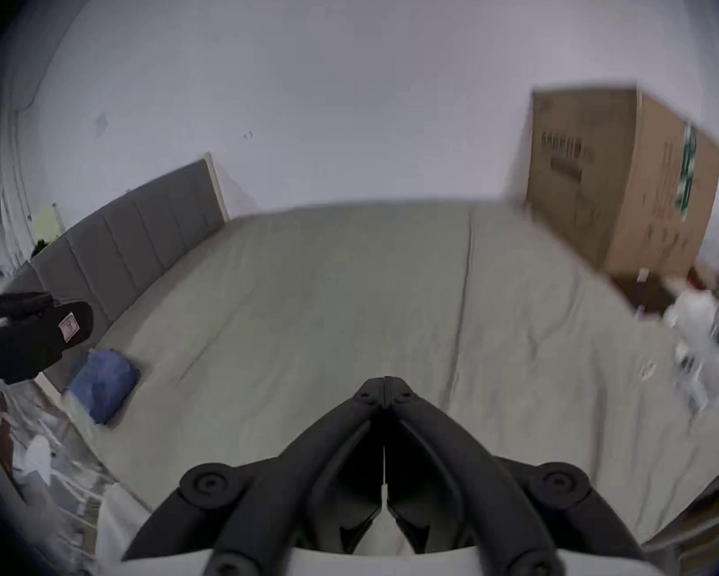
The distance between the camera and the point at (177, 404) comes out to fourteen inches.
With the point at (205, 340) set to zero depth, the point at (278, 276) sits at eight inches.
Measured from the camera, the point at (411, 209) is forty-four inches away.
